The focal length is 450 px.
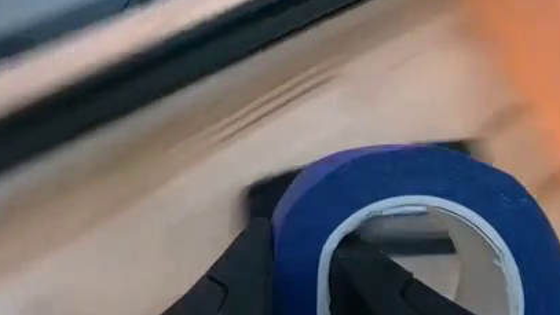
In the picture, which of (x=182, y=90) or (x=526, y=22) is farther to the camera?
(x=526, y=22)

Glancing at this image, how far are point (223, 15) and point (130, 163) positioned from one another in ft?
0.278

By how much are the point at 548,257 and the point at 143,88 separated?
174 millimetres

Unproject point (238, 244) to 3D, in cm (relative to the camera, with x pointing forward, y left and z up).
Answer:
(9.0, 0.8, -1.8)

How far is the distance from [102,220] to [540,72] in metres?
0.247

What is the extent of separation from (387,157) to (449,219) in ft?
0.064

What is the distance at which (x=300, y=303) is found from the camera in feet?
0.276

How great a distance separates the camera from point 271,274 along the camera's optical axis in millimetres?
82

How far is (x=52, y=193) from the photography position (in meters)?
0.192

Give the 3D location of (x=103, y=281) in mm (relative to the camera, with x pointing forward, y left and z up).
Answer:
(190, 78, -55)

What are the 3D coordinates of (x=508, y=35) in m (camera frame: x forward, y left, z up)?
(0.261, -0.129, 0.069)

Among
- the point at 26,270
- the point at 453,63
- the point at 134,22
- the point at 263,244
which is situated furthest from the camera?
the point at 453,63

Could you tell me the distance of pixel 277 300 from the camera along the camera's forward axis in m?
0.083

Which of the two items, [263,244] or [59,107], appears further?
[59,107]

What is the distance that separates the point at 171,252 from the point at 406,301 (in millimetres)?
150

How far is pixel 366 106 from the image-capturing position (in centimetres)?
23.7

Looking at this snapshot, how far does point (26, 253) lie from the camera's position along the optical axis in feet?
0.604

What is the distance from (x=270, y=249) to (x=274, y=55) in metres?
0.159

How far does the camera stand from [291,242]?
85 mm

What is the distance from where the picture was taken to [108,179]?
0.652ft

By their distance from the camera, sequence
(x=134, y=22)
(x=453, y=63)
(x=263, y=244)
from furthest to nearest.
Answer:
(x=453, y=63) > (x=134, y=22) > (x=263, y=244)

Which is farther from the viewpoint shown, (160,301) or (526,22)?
(526,22)

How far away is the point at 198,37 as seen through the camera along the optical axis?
0.707 feet
